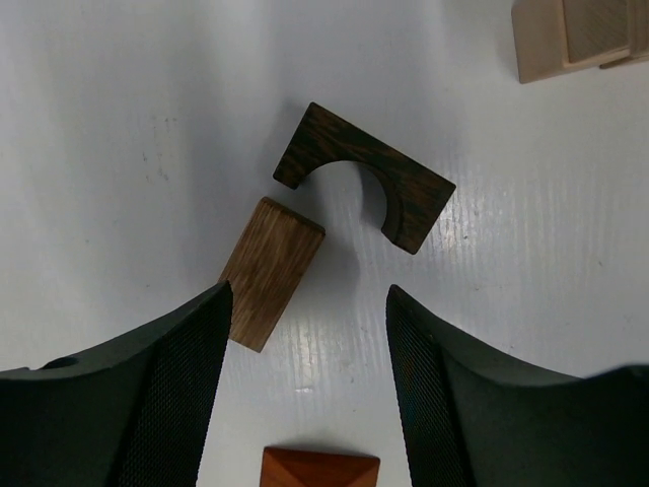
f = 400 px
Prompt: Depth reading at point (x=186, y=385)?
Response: approx. 103 millimetres

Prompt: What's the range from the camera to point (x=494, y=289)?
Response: approx. 180 millimetres

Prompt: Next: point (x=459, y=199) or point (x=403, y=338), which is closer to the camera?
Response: point (x=403, y=338)

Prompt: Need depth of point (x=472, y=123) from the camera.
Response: approx. 164 millimetres

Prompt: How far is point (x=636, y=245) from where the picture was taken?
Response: approx. 177 millimetres

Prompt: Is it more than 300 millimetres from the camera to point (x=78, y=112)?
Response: nope

